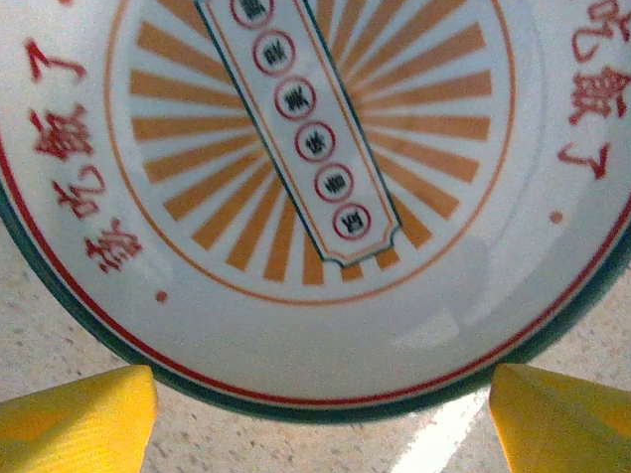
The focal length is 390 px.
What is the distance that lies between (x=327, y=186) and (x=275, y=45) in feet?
0.13

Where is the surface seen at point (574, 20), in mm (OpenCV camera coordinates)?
(66, -55, 99)

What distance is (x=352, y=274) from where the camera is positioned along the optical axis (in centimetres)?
12.0

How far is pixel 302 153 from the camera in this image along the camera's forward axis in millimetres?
110

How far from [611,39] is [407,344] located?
0.324 feet

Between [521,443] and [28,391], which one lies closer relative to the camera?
[521,443]

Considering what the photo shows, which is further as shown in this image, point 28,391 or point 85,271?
point 28,391

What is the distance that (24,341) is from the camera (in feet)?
0.43

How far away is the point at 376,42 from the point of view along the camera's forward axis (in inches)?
4.05

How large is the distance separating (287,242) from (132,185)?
47mm

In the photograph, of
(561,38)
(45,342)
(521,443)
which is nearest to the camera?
(521,443)

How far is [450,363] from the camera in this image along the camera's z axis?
11.9 centimetres

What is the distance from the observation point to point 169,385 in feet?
0.38

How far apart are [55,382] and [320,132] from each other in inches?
4.96

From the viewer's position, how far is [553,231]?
0.11m

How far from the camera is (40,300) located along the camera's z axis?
128 mm

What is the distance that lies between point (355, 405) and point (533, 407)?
0.06 meters

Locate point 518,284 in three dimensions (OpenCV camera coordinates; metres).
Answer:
(0.061, 0.015, 0.117)

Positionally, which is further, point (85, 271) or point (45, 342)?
point (45, 342)

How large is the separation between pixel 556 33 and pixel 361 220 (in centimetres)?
7.0

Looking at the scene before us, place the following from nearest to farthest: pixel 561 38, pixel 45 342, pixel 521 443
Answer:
pixel 521 443 < pixel 561 38 < pixel 45 342

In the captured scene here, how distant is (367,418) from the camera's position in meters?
0.12

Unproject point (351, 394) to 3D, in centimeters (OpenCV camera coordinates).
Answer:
(1.1, 4.9, 12.0)
